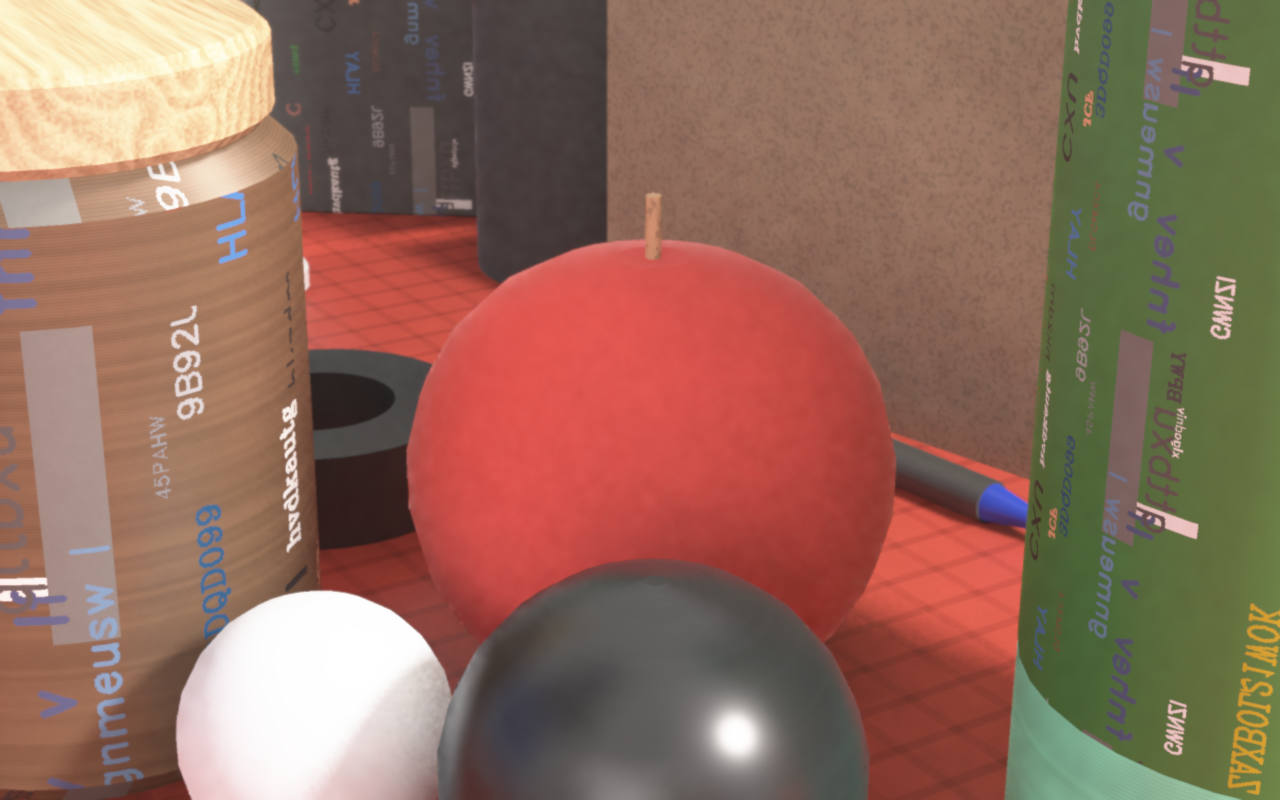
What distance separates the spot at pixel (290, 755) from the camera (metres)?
Around 0.285m.
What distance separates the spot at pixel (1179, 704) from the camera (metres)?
Around 0.253m.
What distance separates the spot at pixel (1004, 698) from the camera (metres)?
Around 0.355m.
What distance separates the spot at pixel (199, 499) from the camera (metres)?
Around 0.310m.
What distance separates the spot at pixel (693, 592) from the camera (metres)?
Around 0.267m.
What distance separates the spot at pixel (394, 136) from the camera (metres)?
Around 0.607m.
